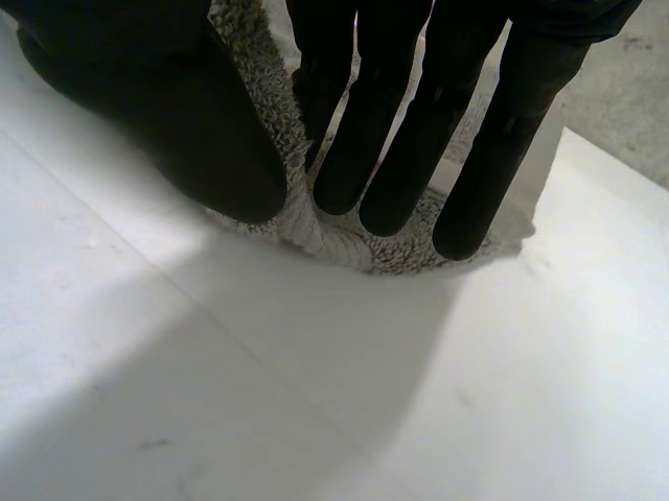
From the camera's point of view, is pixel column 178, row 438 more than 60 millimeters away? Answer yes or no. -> yes
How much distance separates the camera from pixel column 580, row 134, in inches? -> about 20.4 inches
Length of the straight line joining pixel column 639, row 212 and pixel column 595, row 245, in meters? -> about 0.146 meters
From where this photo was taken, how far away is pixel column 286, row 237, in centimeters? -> about 15.2 centimeters
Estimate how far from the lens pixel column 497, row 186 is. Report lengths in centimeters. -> about 11.8 centimeters
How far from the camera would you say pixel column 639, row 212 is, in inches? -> about 14.5 inches
